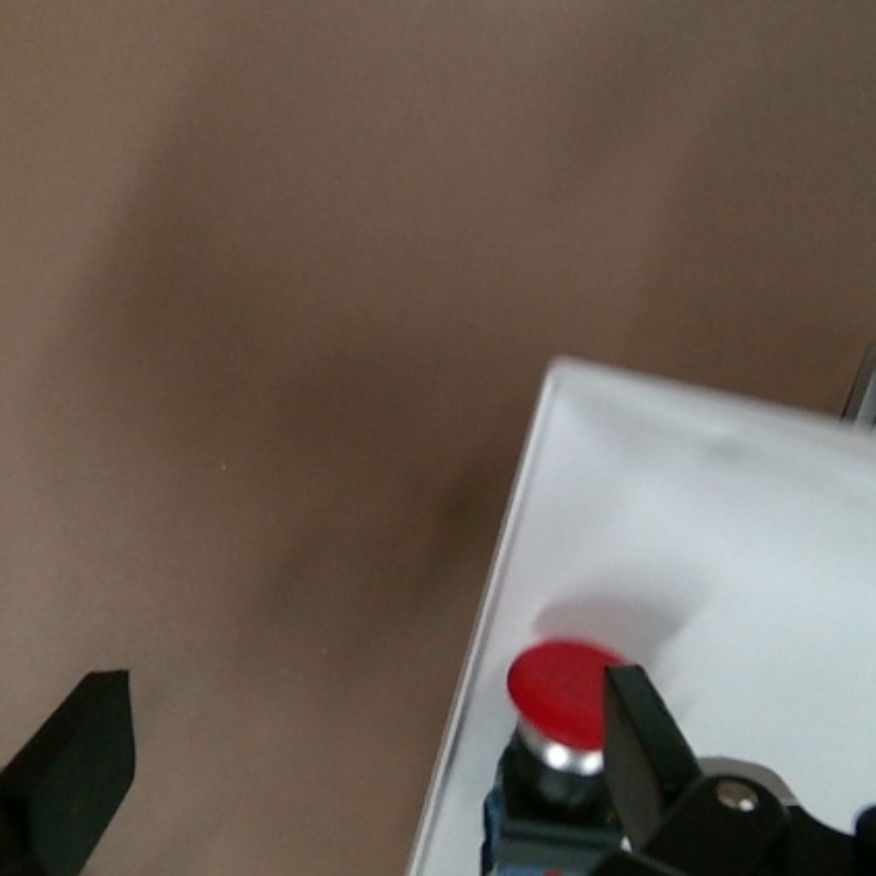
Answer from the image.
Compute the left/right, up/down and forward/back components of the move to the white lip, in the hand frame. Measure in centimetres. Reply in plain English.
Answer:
4.4 cm to the right, 2.9 cm down and 1.9 cm forward in the gripper frame.
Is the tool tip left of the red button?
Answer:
yes
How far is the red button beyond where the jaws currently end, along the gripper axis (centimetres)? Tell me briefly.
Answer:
Still 3.5 cm.
